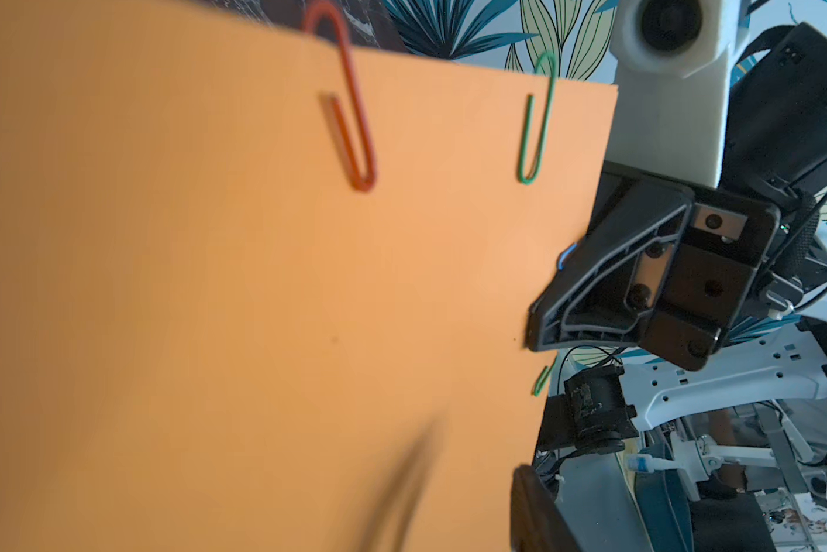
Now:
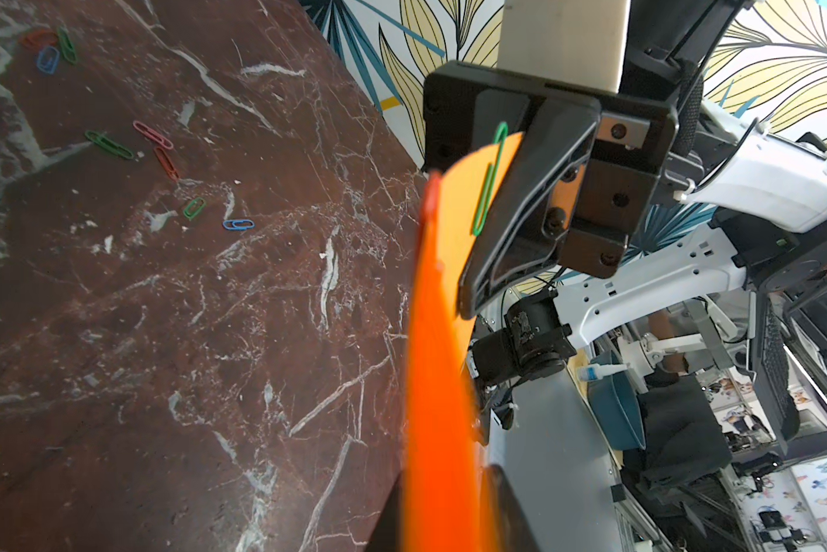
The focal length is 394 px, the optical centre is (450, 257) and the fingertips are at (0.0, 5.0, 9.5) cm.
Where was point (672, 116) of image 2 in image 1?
[772, 214]
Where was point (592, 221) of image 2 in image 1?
[680, 307]
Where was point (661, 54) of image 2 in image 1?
[781, 184]
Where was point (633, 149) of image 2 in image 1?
[729, 242]
